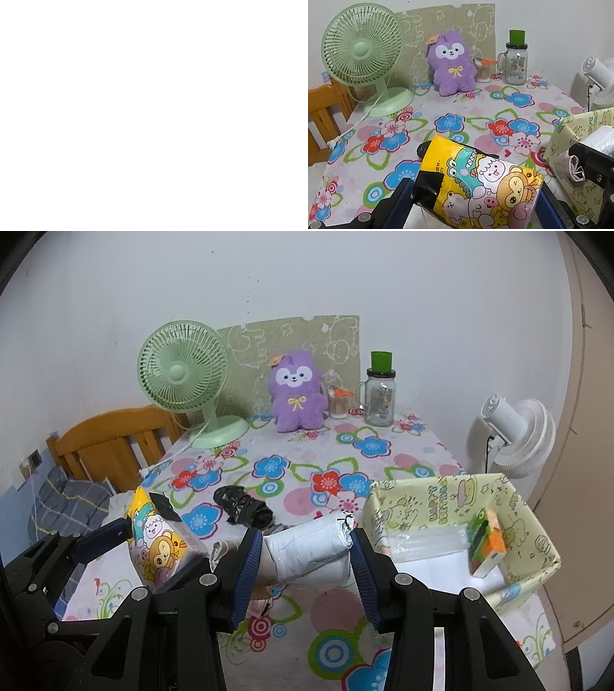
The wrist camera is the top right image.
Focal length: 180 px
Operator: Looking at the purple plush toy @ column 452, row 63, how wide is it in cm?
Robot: 12.9
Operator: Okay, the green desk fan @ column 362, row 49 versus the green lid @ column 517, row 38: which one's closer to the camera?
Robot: green desk fan
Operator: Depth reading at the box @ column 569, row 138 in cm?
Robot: 23.5
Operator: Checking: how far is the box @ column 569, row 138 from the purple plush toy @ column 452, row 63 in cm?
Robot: 41.5
